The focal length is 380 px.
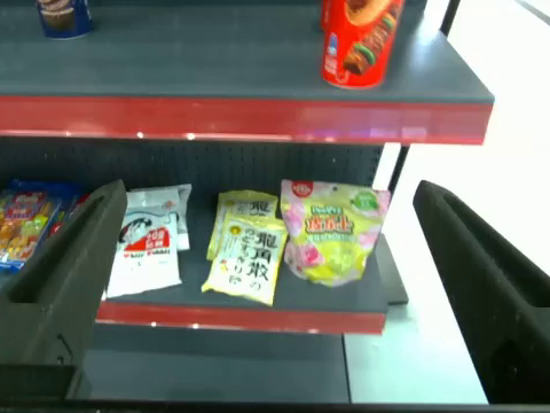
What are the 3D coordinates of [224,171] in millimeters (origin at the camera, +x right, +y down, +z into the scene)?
(-115, -78, 846)

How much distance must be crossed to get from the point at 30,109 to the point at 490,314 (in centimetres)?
42.5

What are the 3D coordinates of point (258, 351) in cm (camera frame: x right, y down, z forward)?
(-4.6, 39.5, 102.4)

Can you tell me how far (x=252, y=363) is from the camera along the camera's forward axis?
1.004 meters

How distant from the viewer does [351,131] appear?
385 millimetres

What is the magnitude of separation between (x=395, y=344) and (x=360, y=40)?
1.079 m

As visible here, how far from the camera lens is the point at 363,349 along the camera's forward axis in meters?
1.192

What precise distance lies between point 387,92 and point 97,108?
0.953ft

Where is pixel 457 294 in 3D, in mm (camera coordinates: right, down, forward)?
(50, 24, 109)

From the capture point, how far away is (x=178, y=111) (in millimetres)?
369

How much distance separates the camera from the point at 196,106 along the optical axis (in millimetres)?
368

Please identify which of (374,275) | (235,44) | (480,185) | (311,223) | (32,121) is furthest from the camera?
(480,185)

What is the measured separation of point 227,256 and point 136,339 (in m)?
0.495

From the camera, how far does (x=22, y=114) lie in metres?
0.367

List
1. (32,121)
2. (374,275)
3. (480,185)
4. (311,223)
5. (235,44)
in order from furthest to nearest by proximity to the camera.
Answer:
(480,185) > (374,275) > (311,223) > (235,44) > (32,121)

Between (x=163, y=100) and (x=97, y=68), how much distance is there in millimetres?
111

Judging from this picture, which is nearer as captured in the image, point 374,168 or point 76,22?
point 76,22

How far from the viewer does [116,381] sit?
951 millimetres

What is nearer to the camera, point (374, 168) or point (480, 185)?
point (374, 168)

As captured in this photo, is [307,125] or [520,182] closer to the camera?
[307,125]

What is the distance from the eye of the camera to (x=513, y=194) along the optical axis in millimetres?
1817

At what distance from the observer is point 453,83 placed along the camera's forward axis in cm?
40.5

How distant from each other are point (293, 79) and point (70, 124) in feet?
0.774
